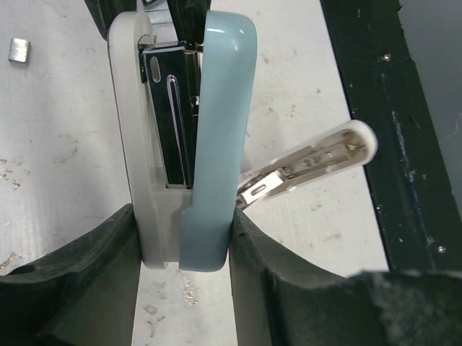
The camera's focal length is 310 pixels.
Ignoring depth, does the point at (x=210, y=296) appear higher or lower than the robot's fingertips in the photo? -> In the photo, the point at (x=210, y=296) appears lower than the robot's fingertips.
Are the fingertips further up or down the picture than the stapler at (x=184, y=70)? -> In the picture, the fingertips appear further down.
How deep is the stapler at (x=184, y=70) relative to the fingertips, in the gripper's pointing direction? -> About 9 mm along the axis.
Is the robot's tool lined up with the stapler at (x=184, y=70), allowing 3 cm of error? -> No
